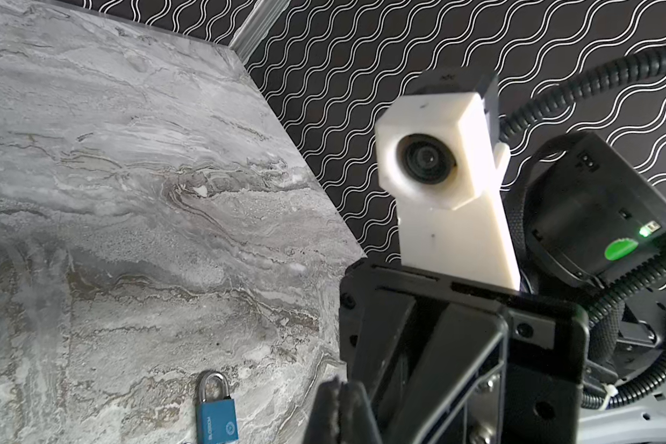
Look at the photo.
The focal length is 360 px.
If you pull the blue padlock toward the centre of the photo, on which side of it are you, right or left? Answer: right
Splitting the image down the middle, would the left piece hold less or more of the blue padlock than the right piece? Answer: more
